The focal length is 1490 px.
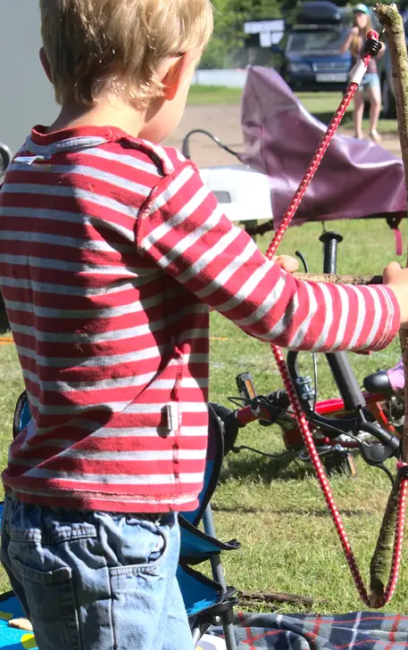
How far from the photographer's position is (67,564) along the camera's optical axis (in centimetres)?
223

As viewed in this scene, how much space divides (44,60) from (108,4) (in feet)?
0.59

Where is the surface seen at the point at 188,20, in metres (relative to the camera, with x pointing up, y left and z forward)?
(0.46, 0.02, 2.29)

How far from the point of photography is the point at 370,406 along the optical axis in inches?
208

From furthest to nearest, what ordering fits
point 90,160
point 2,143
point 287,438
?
1. point 2,143
2. point 287,438
3. point 90,160

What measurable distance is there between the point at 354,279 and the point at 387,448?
1751mm

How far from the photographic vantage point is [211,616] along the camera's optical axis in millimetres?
2934

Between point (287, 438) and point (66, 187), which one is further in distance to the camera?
point (287, 438)

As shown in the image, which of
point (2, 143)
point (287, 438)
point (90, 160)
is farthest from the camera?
point (2, 143)

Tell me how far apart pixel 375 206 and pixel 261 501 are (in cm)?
112

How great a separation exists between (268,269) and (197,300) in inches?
4.9

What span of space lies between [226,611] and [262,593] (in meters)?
1.42

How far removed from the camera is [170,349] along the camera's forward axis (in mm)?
2314

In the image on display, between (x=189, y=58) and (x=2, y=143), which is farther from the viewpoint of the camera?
(x=2, y=143)

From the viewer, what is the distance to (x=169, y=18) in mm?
2249

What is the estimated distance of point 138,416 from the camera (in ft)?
7.39

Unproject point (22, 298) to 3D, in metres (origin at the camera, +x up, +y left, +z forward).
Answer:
(0.04, 0.28, 2.33)

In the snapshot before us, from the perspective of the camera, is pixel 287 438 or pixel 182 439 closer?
pixel 182 439

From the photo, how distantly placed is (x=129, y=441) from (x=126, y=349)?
0.46ft

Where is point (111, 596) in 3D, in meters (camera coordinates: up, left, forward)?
(-0.41, 0.14, 2.23)

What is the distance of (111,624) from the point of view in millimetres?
2229

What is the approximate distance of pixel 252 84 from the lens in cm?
543

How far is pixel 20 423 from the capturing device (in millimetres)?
3216
